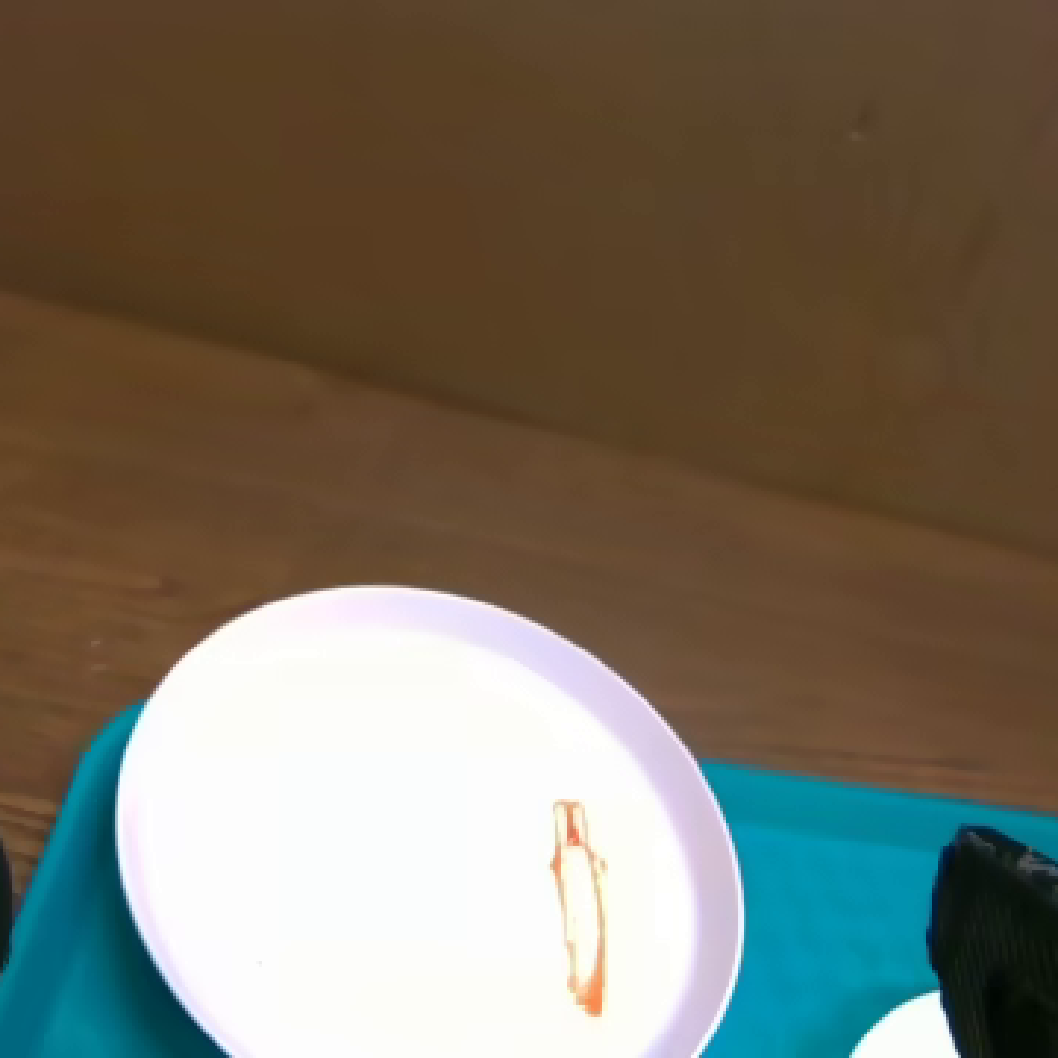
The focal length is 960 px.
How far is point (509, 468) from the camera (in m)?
0.556
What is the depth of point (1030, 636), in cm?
55.2
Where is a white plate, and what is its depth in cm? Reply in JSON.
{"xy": [371, 733], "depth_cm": 32.5}
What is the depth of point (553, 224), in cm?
55.1
